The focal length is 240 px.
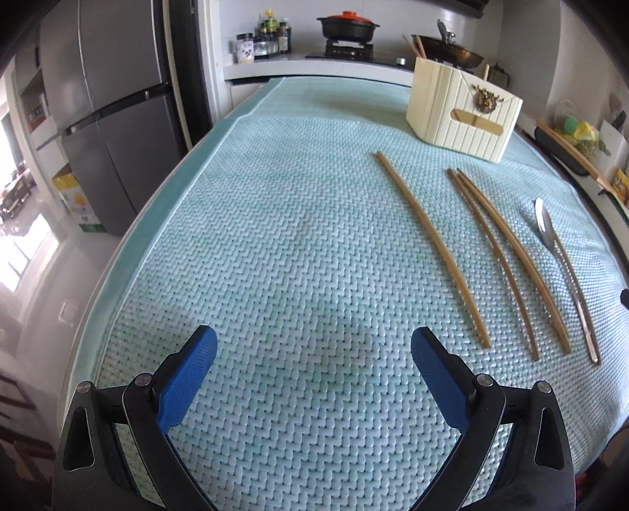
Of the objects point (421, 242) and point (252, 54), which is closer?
point (421, 242)

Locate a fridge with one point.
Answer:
(109, 118)

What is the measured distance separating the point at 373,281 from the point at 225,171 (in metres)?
0.188

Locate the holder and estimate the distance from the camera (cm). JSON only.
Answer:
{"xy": [463, 113], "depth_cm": 24.4}

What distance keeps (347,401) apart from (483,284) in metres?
0.131

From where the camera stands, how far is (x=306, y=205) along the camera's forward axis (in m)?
0.198

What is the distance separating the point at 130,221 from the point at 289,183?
4.229 ft

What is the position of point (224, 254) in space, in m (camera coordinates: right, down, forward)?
(-0.062, -0.004, 0.164)

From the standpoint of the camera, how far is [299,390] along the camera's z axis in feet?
0.362

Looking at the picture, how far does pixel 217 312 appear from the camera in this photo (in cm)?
13.6

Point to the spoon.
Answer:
(569, 274)

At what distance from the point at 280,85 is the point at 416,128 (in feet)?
1.293

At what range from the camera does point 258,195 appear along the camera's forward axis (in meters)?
0.207

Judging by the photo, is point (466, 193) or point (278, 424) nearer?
point (278, 424)

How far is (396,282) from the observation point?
0.153 meters

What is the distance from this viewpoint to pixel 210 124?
0.651 meters

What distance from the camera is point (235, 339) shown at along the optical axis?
0.126m

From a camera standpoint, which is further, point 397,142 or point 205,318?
point 397,142

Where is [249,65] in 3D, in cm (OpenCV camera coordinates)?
(-19.5, -59.9, 54.8)

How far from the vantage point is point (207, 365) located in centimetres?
9.7
